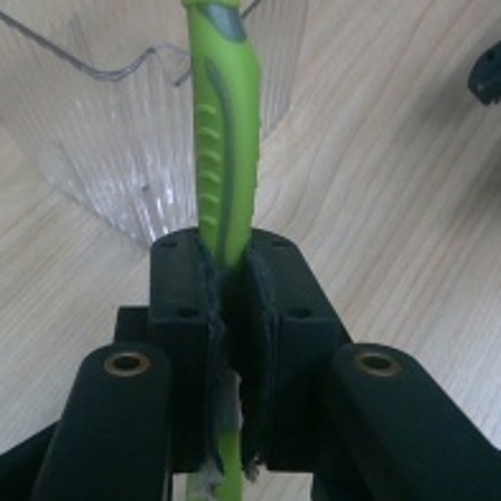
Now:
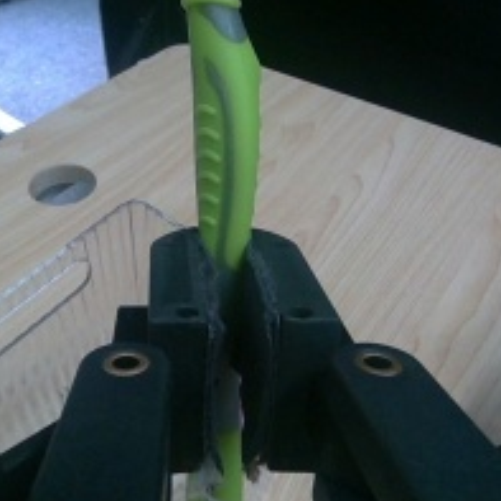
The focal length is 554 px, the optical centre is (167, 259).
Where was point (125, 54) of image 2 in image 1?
out of view
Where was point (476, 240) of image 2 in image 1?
out of view
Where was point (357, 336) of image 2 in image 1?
out of view
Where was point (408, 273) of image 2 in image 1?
out of view
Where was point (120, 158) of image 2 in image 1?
out of view
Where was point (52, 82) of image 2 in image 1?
out of view
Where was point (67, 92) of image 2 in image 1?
out of view
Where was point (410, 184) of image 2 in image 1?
out of view
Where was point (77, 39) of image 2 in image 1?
out of view
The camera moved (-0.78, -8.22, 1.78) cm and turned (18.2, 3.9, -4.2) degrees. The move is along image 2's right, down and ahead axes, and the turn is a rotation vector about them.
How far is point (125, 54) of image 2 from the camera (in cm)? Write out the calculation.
Match in image 1: out of view, so can't triangulate
Depth by eye ≈ 144.9 cm
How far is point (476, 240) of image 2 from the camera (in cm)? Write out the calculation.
Match in image 1: out of view, so can't triangulate
Depth by eye ≈ 36.4 cm
